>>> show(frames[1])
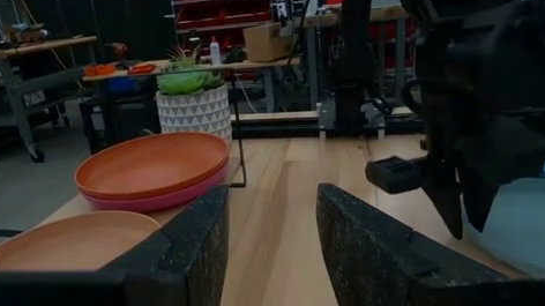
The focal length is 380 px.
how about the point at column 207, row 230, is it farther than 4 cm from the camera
yes
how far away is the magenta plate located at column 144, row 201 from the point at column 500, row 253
Looks like 36.9 cm.
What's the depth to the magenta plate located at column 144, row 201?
The magenta plate located at column 144, row 201 sits about 42.4 cm away.
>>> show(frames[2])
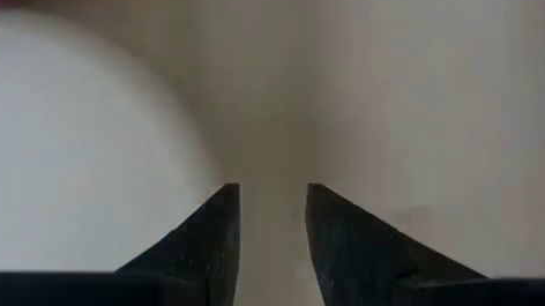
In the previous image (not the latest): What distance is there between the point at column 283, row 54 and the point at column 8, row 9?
Roughly 445.6 cm.
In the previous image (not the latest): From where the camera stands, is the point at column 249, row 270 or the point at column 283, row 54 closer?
The point at column 249, row 270 sits closer.
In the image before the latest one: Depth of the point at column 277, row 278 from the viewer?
Depth: 37.5 cm.
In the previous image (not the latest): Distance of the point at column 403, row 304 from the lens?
Roughly 6.4 cm.
